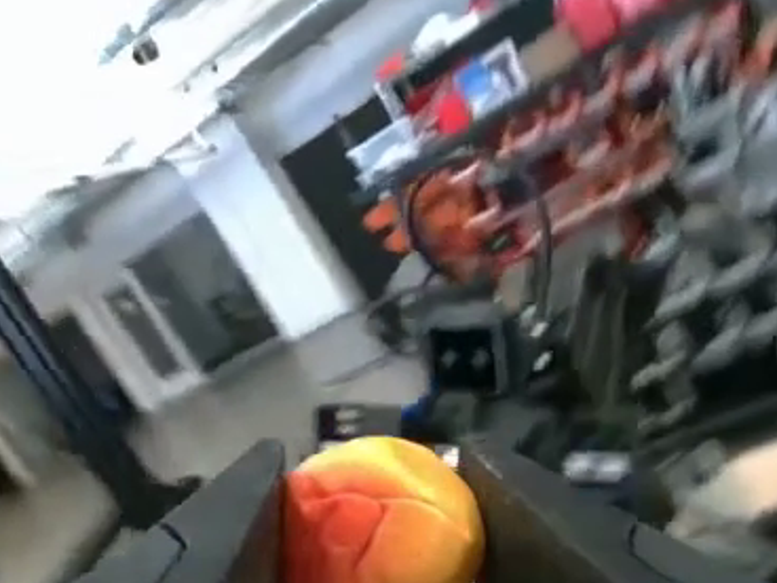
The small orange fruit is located 2.4 cm from the end effector's fingertips.
